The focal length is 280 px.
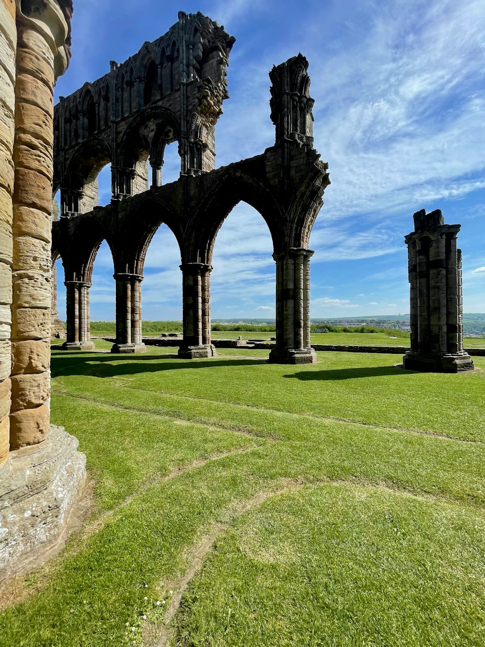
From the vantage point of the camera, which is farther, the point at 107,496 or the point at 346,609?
the point at 107,496

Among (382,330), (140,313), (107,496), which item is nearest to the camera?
(107,496)

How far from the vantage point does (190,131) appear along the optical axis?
14.2 m

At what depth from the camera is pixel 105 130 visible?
17438 millimetres

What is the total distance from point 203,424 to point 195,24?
2009 centimetres

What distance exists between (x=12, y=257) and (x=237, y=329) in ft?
108

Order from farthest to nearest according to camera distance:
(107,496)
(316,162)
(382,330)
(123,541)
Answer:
(382,330)
(316,162)
(107,496)
(123,541)

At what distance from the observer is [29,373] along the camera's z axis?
2.68m

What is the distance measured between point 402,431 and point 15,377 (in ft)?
15.7

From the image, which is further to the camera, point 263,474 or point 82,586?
point 263,474

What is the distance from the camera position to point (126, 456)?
3381mm

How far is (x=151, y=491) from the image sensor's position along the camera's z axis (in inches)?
106

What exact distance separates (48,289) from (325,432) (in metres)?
3.89

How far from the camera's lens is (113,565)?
1.88 metres

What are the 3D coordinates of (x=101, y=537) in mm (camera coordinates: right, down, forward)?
(-1067, 1610, 2127)

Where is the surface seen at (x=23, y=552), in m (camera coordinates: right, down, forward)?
(-1.52, 1.59, 1.96)

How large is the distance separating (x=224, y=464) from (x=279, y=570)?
4.63ft

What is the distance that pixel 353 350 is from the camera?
587 inches

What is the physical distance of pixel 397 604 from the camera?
161cm

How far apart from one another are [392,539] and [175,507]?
173 cm

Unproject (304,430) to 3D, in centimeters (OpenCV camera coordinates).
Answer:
(90, 156, 411)

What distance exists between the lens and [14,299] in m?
2.60

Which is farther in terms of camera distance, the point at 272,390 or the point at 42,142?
the point at 272,390
